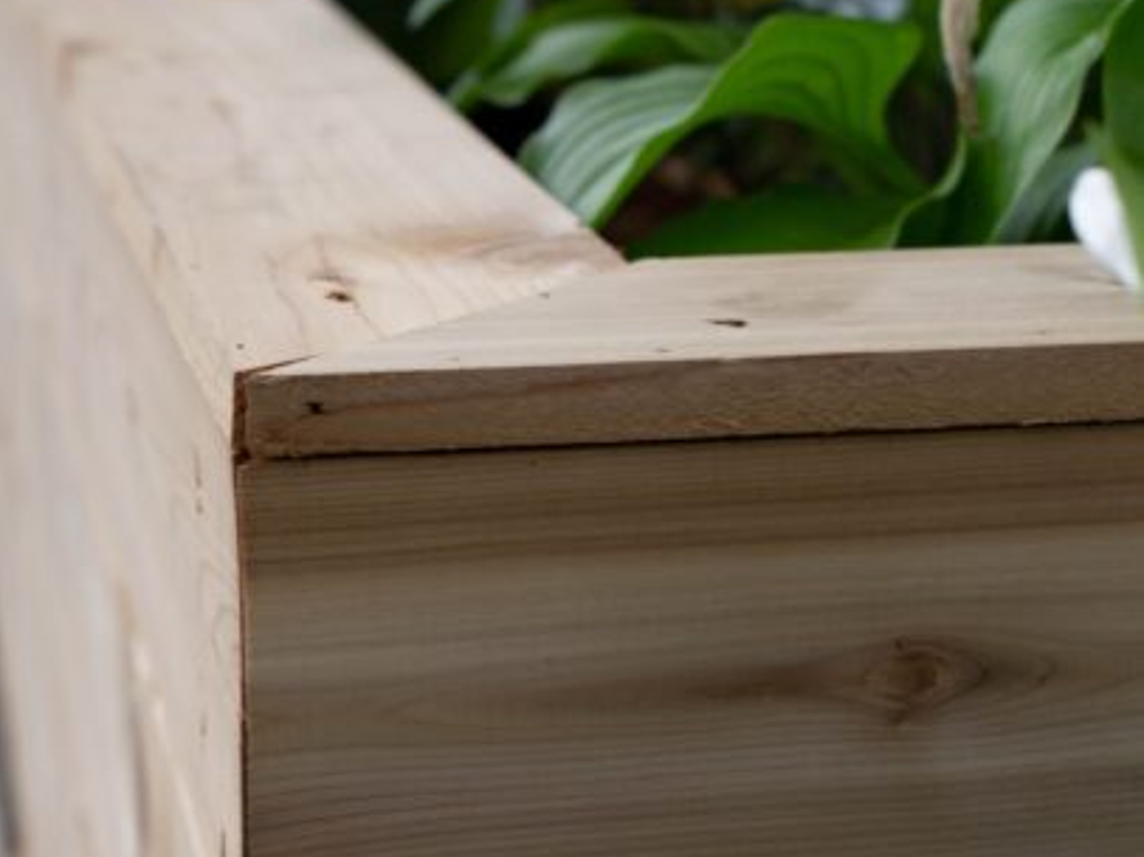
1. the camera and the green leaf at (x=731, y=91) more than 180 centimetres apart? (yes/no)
no
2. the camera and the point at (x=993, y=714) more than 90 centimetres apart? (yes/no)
yes
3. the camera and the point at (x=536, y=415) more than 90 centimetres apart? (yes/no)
yes
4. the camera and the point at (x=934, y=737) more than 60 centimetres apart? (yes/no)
yes
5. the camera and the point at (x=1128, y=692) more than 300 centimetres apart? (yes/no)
no
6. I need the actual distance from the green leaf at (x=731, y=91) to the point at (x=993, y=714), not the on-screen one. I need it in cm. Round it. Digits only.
22
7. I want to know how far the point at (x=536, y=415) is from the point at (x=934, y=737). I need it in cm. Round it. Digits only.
13
